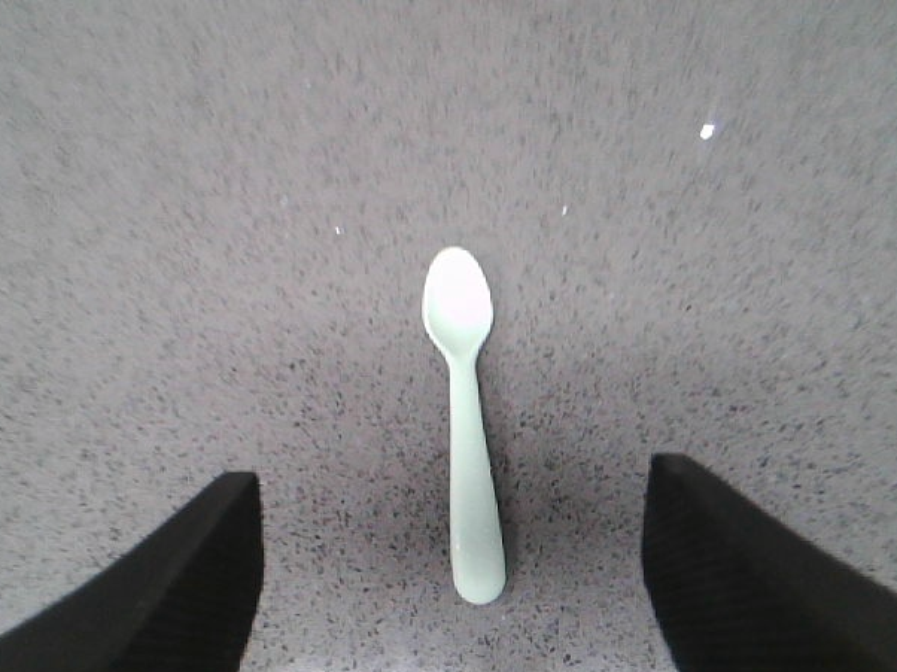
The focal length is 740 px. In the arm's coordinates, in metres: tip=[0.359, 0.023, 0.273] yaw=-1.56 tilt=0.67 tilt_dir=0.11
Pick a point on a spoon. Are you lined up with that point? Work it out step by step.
Spoon: pixel (458, 306)
Where the gripper would land if lowered vertically: (475, 532)
Error right in the image ≈ -0.007 m
Error up in the image ≈ 0.102 m
Image right, in the arm's axes = (cos(yaw), sin(yaw)) = (cos(-1.56), sin(-1.56)) = (0.011, -1.000)
Image up, in the arm's axes = (-sin(yaw), cos(yaw)) = (1.000, 0.011)
Move = error right × image right + error up × image up = -0.007 × (0.011, -1.000) + 0.102 × (1.000, 0.011) = (0.102, 0.008) m
Target = tip + move = (0.359, 0.023) + (0.102, 0.008) = (0.461, 0.031) m
Length of the move = √(0.102² + 0.008²) = 0.102 m
Lined up (within 0.02 m)? 0.102 ≥ 0.02, so no
